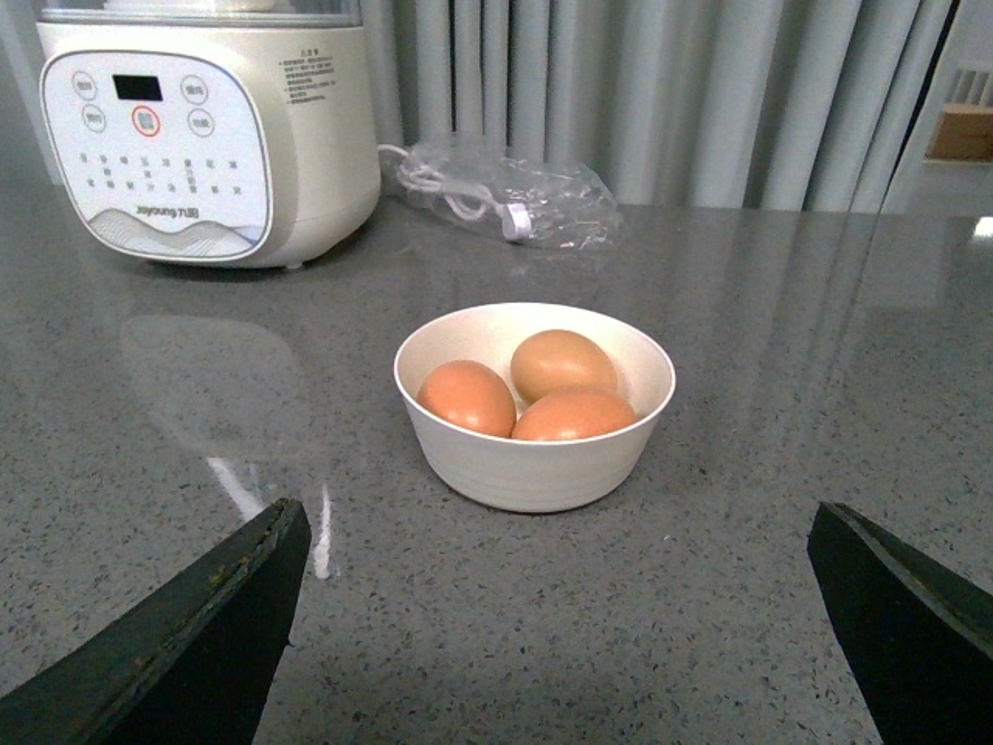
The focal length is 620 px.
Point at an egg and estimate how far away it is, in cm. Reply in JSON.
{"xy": [463, 391], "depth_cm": 25.6}
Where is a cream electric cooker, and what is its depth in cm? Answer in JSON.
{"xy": [211, 131], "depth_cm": 38.8}
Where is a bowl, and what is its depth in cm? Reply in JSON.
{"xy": [508, 474], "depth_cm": 23.1}
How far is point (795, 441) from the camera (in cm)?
30.0
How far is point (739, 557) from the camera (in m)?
0.23
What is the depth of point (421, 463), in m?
0.28
